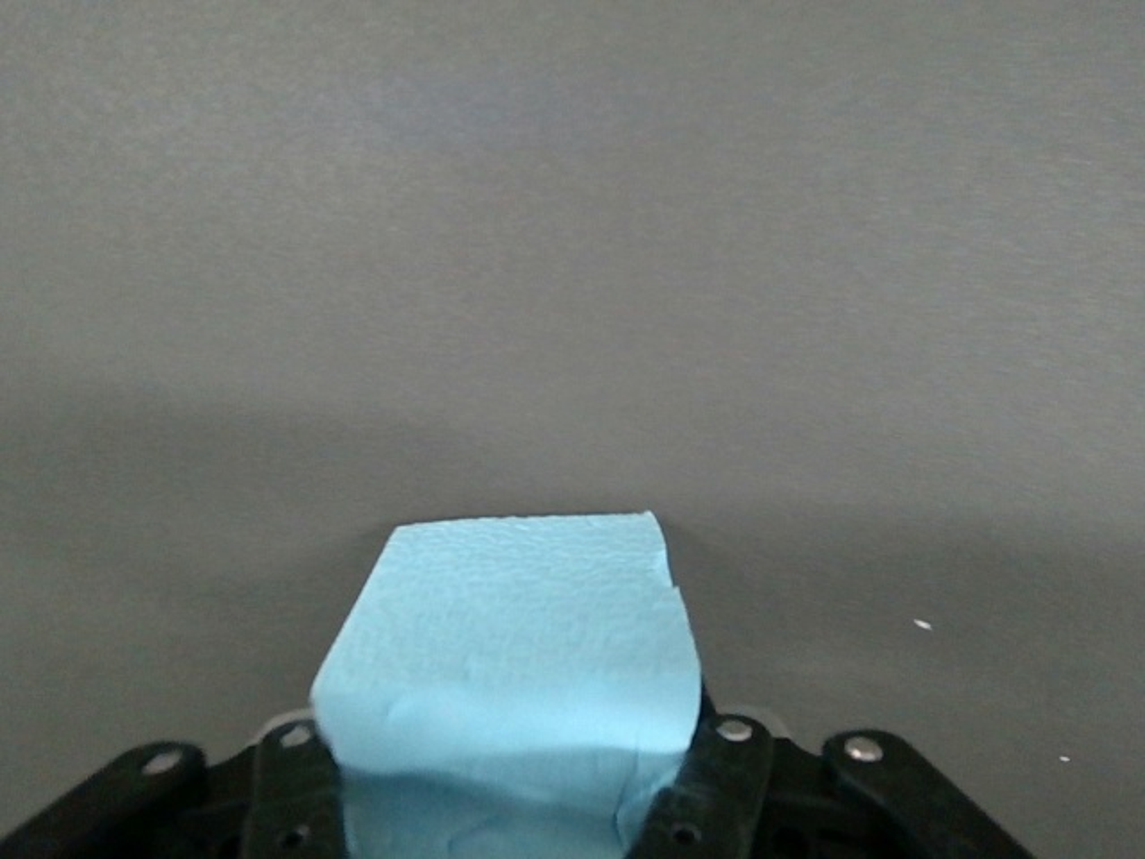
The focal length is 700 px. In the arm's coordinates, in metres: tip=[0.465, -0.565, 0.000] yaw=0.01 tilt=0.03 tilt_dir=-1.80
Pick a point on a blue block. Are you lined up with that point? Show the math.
Blue block: pixel (510, 627)
Spot straight below the gripper: (534, 699)
Offset right in the picture ≈ -0.002 m
Offset up in the picture ≈ 0.031 m
Picture right, in the arm's axes = (cos(yaw), sin(yaw)) = (cos(0.01), sin(0.01)) = (1.000, 0.010)
Picture up, in the arm's axes = (-sin(yaw), cos(yaw)) = (-0.010, 1.000)
Move = offset right * picture right + offset up * picture up = -0.002 * (1.000, 0.010) + 0.031 * (-0.010, 1.000) = (-0.002, 0.031) m
Goal = tip + move = (0.465, -0.565) + (-0.002, 0.031) = (0.463, -0.534) m
Length of the move = sqrt((-0.002)^2 + 0.031^2) = 0.031 m
Lined up (within 0.02 m)? 0.031 >= 0.02, so no
